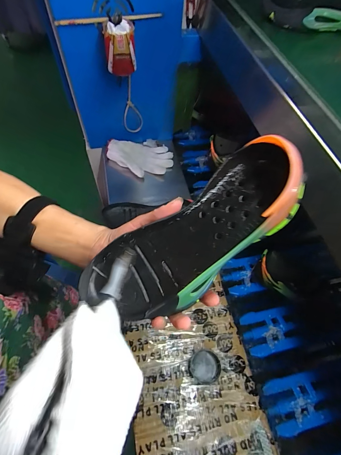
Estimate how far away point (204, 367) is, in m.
0.490
